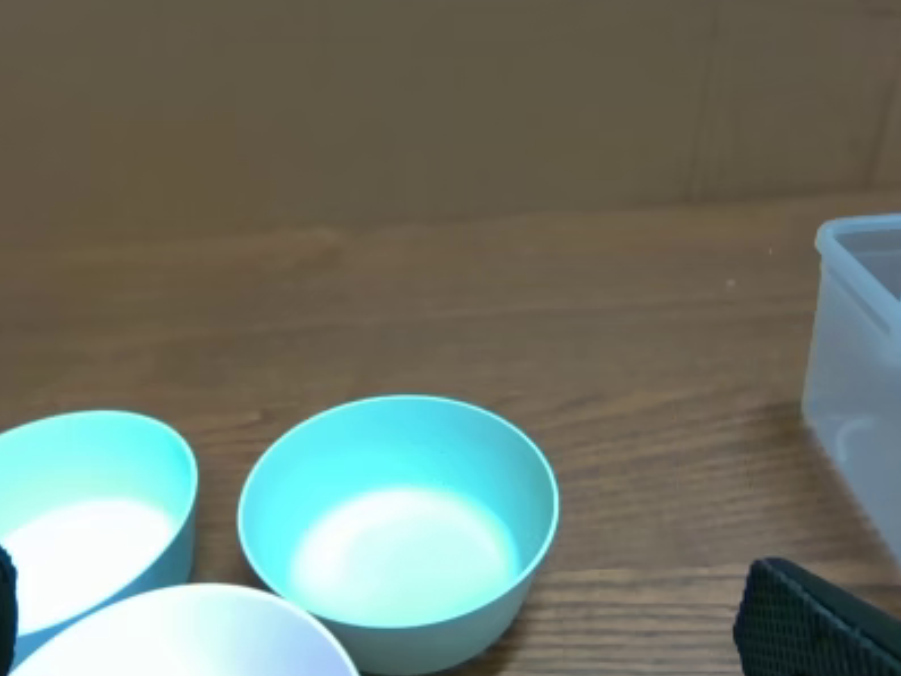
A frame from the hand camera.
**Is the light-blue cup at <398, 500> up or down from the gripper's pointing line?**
It's down in the gripper's frame.

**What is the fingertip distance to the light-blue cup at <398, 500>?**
It's 24.1 cm.

